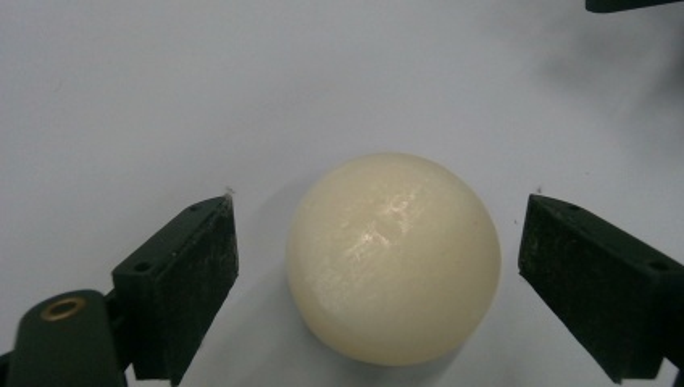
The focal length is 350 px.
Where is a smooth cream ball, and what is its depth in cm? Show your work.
Location: (396, 255)
Opposite edges: (287, 259), (499, 259)
Size in pixels = 499 - 287 = 212 px
True size ≈ 6.3 cm
Distance = focal length × true size / size in pixels = 350 × 6.3 / 212 = 10.4 cm
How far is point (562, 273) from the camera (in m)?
0.080
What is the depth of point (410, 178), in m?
0.110
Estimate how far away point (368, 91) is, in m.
0.175
